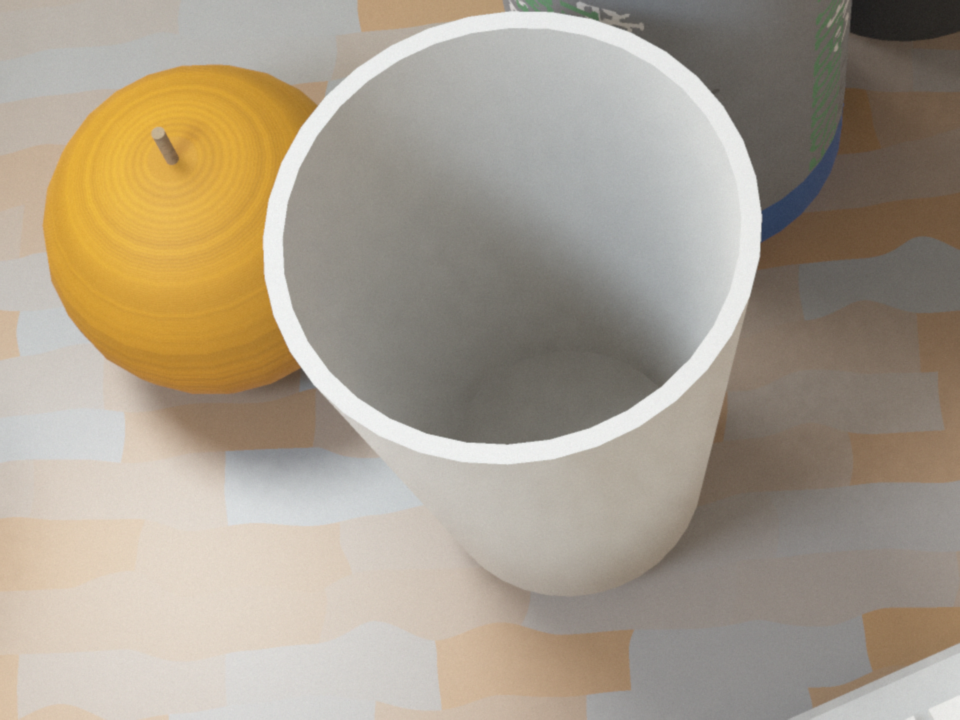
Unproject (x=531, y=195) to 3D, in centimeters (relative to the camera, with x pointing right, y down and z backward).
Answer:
(0.9, -2.9, -37.5)

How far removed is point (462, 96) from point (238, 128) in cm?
6.2

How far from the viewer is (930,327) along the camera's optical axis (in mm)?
423

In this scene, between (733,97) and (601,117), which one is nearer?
(601,117)

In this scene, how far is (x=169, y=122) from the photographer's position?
0.393 meters

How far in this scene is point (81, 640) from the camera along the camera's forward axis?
42.0 centimetres

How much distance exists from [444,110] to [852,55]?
0.134 meters

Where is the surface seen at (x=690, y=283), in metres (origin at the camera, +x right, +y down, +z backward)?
(0.037, -0.013, -0.370)

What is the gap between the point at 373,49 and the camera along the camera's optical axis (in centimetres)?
46.4

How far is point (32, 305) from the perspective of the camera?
45.0cm

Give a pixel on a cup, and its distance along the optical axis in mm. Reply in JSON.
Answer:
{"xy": [524, 284], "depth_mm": 402}

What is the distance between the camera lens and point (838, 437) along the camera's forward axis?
416mm

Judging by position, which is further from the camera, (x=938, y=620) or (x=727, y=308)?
(x=938, y=620)

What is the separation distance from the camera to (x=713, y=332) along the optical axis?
12.16 inches

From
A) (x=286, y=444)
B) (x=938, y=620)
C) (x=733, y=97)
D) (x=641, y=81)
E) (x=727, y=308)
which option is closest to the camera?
(x=727, y=308)

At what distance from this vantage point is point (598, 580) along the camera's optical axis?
399mm

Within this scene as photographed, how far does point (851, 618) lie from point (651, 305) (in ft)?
0.236

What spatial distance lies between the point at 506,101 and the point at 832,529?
11.6 cm
